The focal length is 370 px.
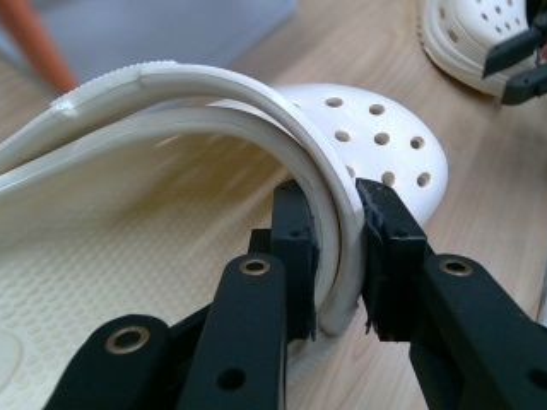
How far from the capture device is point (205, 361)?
0.052 m

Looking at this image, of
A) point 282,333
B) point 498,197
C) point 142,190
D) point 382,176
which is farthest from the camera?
point 498,197

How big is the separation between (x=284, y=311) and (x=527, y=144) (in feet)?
1.498

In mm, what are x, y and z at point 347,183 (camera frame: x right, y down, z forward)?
(18, -5, 90)

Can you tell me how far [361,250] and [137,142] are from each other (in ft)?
0.200

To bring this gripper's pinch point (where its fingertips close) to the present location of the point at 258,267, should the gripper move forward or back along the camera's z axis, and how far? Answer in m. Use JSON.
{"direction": "back", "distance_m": 0.036}

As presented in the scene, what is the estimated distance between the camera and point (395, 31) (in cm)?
42.0

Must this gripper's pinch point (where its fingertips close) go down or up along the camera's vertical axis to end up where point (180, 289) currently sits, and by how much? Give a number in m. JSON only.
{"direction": "down", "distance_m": 0.031}

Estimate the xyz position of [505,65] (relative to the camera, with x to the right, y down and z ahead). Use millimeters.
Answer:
(181, -109, 279)

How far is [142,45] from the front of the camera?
0.284 meters

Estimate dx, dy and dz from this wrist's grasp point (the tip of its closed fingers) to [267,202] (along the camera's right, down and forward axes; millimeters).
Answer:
(-18, -3, 36)

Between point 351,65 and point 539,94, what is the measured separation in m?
0.173

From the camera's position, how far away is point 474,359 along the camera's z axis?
0.169 ft

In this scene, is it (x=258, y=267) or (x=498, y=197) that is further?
(x=498, y=197)

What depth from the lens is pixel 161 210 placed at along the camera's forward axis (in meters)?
0.135

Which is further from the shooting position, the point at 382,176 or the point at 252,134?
the point at 382,176

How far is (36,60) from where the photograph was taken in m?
0.228

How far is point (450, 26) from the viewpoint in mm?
391

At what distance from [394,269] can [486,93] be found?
0.440 metres

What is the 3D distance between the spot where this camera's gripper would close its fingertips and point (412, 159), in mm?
70

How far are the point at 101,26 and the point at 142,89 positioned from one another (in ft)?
0.788

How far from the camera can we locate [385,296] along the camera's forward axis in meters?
0.080

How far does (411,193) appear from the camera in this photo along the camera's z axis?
0.152 metres

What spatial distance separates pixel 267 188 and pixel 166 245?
0.143 ft

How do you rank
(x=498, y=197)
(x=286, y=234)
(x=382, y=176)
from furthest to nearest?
(x=498, y=197) → (x=382, y=176) → (x=286, y=234)

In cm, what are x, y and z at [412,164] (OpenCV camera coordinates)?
(6.1, -1.8, 15.9)

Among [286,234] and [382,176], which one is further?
[382,176]
